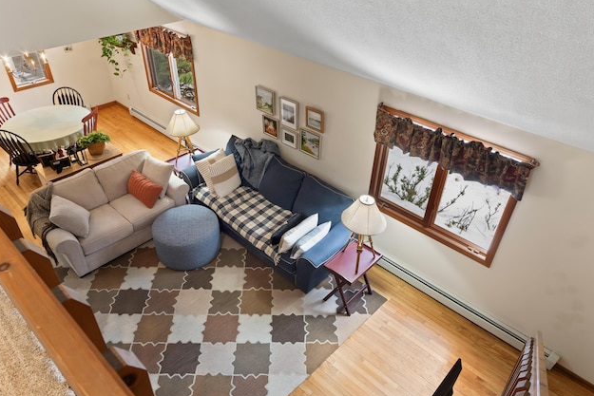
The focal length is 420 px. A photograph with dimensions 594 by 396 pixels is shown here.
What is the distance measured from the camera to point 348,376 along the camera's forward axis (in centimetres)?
375

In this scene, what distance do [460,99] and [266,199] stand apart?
10.2 ft

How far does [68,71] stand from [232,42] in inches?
163

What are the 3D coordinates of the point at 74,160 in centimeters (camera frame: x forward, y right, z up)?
(587, -313, 53)

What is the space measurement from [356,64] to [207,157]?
2962 mm

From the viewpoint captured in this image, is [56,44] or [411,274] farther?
[411,274]

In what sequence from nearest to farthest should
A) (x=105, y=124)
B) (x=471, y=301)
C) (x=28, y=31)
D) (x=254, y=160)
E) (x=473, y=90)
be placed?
(x=473, y=90), (x=28, y=31), (x=471, y=301), (x=254, y=160), (x=105, y=124)

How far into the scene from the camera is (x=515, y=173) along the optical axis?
3252mm

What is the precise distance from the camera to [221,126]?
603 cm

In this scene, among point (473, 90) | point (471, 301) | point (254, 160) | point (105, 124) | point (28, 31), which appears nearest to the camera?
point (473, 90)

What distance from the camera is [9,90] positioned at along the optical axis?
7010 mm

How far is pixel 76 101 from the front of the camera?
757 cm

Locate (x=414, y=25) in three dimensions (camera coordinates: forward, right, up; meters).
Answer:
(1.51, 0.43, 0.63)

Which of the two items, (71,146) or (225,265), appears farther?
(71,146)

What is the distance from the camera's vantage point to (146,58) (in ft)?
22.4

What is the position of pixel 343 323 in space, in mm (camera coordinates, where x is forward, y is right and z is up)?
(4223, 473, -1273)

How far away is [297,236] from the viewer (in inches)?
168

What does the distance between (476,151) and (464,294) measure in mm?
1586

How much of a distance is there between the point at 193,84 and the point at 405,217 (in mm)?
3725

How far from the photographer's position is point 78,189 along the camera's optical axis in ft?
15.6

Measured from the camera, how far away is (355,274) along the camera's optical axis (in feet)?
13.4

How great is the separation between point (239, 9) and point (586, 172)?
107 inches

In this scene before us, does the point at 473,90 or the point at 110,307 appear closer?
the point at 473,90
